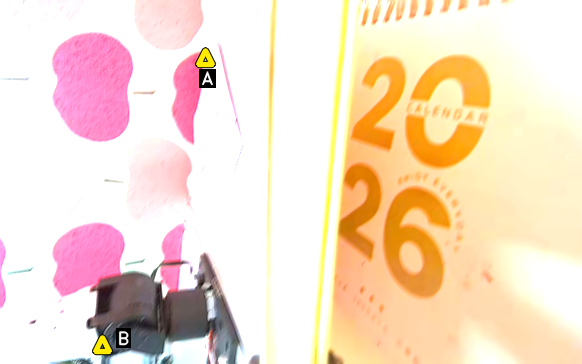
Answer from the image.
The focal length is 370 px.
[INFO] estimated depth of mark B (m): 0.43
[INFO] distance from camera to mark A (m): 0.66
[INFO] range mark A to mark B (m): 0.45
